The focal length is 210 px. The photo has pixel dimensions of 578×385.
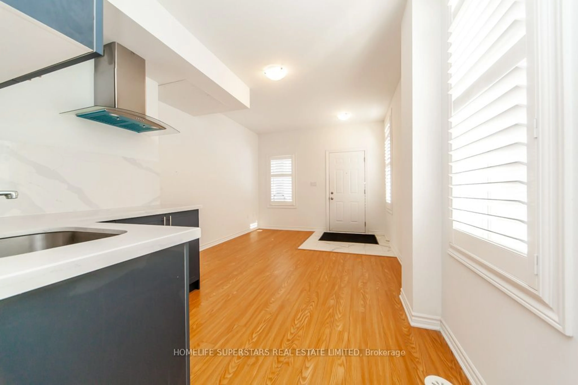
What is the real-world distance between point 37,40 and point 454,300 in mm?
2488

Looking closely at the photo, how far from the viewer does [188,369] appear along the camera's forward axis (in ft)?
2.93

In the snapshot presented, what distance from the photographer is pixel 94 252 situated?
0.56 metres

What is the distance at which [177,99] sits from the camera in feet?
9.66

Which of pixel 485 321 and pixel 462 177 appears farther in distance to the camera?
pixel 462 177

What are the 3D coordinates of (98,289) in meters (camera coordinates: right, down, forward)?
(-0.52, 0.27, 0.59)

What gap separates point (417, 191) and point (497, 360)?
1018mm

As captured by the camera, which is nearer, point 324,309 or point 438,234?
point 438,234

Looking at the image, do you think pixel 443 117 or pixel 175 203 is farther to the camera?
pixel 175 203

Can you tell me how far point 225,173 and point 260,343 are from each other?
11.5 ft

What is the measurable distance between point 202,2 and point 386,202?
4243 mm

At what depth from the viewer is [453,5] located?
139cm

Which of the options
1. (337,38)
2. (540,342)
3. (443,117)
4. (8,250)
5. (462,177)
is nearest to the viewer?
(540,342)

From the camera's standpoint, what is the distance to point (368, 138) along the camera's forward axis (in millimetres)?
5035

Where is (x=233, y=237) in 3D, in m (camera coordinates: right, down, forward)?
(-1.21, 0.97, 4.62)

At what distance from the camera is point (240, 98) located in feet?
9.80

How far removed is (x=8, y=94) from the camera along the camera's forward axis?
1.45 m

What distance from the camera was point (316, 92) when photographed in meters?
3.44

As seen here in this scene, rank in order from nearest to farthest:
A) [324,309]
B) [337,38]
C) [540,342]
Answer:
1. [540,342]
2. [324,309]
3. [337,38]

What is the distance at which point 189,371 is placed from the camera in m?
0.88

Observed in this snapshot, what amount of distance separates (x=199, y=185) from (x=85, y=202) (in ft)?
6.17

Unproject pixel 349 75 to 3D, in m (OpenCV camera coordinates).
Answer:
(0.83, -1.62, 2.94)

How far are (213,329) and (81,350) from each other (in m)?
1.25
